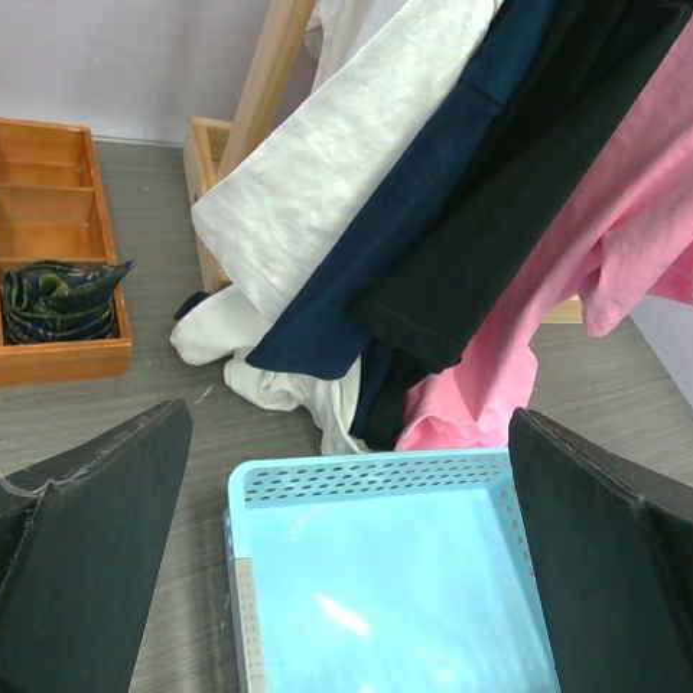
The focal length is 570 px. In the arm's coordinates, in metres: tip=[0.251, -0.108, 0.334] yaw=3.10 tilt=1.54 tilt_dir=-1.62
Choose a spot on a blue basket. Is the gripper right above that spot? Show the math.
Blue basket: pixel (380, 573)
Spot straight below the gripper: (171, 638)
Offset right in the image ≈ 0.159 m
Offset up in the image ≈ 0.064 m
Image right, in the arm's axes = (cos(yaw), sin(yaw)) = (cos(3.10), sin(3.10)) = (-0.999, 0.042)
Image up, in the arm's axes = (-sin(yaw), cos(yaw)) = (-0.042, -0.999)
Move = offset right × image right + offset up × image up = 0.159 × (-0.999, 0.042) + 0.064 × (-0.042, -0.999) = (-0.162, -0.057) m
Goal = tip + move = (0.251, -0.108) + (-0.162, -0.057) = (0.089, -0.165) m
Distance to move = √((-0.162)² + (-0.057)²) = 0.172 m
Lined up (within 0.02 m)? 0.172 ≥ 0.02, so no
